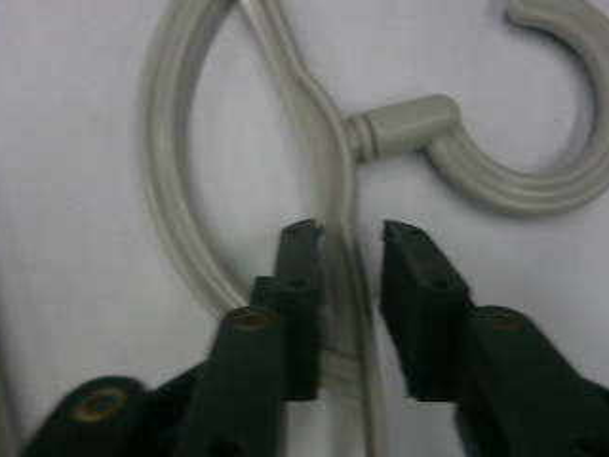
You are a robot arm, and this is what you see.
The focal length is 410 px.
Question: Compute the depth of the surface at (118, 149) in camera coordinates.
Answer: 0.112 m

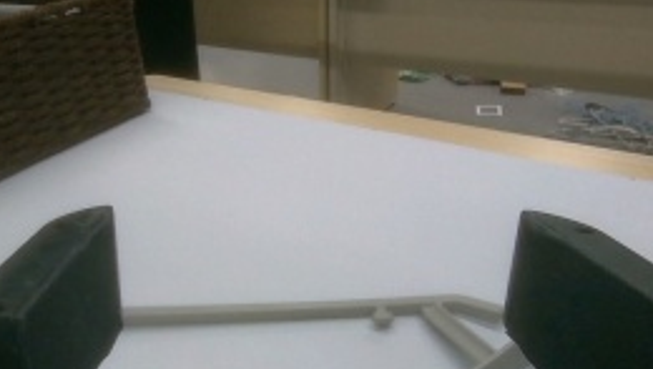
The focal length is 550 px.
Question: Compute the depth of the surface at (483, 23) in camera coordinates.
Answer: 1.420 m

